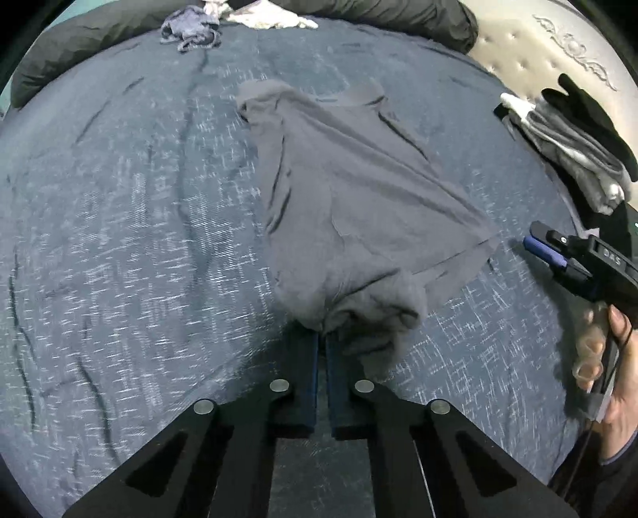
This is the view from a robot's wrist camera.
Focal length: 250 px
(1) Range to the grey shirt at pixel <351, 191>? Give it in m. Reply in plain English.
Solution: The estimated depth of the grey shirt at pixel <351, 191> from the camera is 0.180 metres.
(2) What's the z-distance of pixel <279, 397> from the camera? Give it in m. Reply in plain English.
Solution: The z-distance from the camera to pixel <279, 397> is 0.070 metres.
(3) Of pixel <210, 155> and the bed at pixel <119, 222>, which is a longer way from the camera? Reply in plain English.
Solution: Between the bed at pixel <119, 222> and pixel <210, 155>, the one that lies farther from the camera is pixel <210, 155>.
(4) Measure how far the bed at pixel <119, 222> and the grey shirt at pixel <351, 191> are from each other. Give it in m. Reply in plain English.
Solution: The distance separating the bed at pixel <119, 222> and the grey shirt at pixel <351, 191> is roughly 0.177 metres.
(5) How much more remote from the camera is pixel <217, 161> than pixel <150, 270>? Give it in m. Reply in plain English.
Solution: Along the viewing axis, pixel <217, 161> lies beyond pixel <150, 270> by 0.035 metres.
